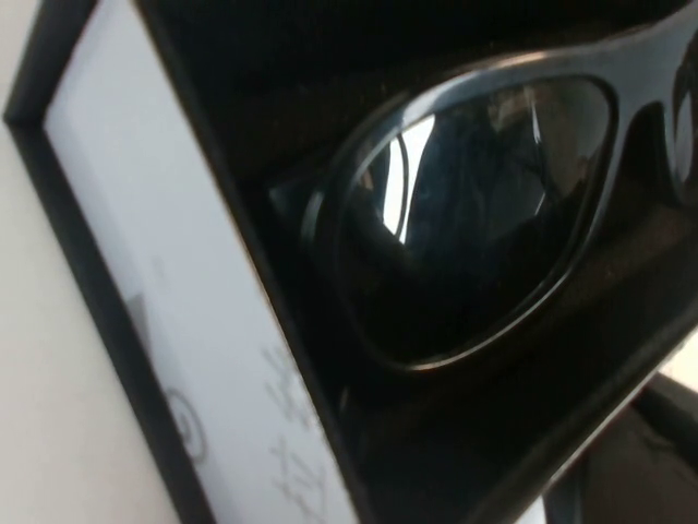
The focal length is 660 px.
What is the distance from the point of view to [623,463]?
0.251ft

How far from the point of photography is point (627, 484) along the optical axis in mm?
71

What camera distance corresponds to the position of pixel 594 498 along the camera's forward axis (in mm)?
68
